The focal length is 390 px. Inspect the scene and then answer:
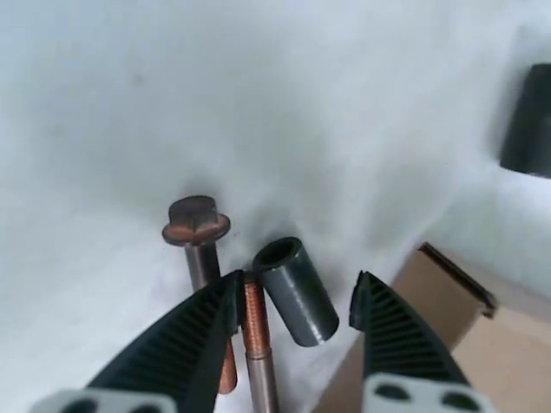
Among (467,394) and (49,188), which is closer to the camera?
(467,394)

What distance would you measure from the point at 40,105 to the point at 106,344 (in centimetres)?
9.3

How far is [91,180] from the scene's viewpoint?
5.11 inches

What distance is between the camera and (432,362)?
86mm

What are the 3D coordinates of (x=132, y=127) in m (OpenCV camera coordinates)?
(-0.045, -0.025, 0.125)

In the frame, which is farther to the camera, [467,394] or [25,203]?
[25,203]

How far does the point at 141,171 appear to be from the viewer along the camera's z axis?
130 millimetres

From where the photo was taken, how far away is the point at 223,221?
0.13 meters

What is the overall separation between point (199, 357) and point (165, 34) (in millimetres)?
89

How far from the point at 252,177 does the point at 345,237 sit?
45mm

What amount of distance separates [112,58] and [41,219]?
0.06 m

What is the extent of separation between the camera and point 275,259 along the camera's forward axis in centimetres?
14.6

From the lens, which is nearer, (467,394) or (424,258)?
(467,394)

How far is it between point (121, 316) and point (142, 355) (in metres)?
0.07

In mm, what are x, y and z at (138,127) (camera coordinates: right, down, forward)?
(-43, -25, 125)

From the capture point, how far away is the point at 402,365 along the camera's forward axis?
0.283 feet

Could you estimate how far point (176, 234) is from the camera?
128mm

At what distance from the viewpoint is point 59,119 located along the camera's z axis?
0.398 ft

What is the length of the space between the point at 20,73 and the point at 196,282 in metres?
0.08

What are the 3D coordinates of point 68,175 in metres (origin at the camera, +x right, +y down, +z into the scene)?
(-0.066, -0.010, 0.128)

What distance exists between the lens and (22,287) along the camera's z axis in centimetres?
14.3
